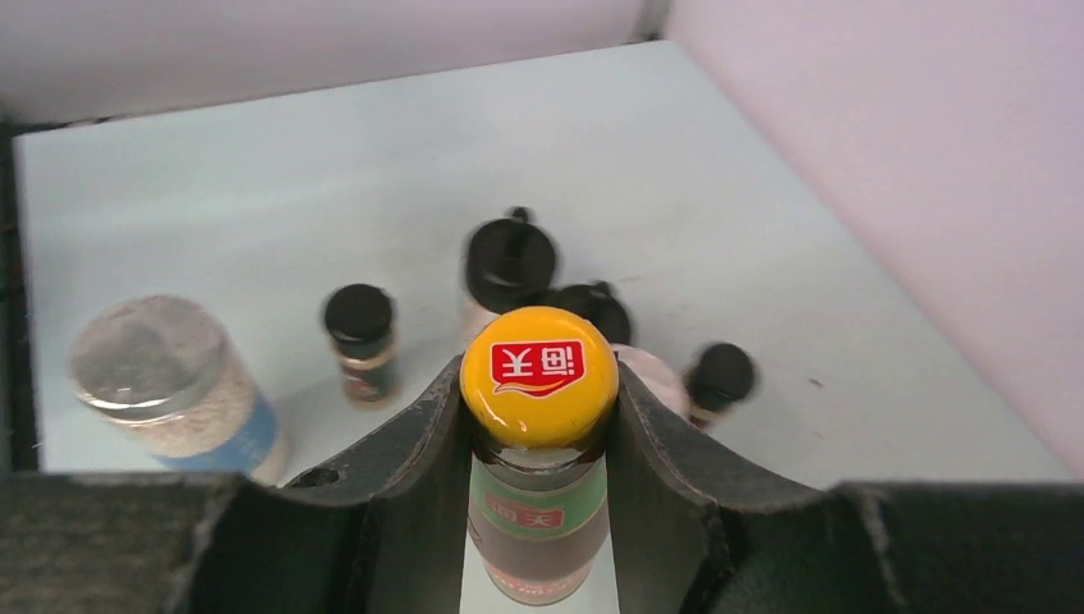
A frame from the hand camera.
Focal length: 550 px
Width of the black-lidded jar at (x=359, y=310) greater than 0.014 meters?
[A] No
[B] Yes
B
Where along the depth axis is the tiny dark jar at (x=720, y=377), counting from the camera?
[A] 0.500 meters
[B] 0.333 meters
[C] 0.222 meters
B
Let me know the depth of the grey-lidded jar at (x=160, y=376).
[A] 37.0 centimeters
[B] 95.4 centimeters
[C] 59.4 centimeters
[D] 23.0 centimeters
D
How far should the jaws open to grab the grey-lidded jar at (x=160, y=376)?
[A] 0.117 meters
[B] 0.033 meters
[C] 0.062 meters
C
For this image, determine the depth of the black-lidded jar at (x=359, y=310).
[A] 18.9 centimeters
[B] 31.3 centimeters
B
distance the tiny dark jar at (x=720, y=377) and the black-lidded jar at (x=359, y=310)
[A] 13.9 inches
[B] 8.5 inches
B
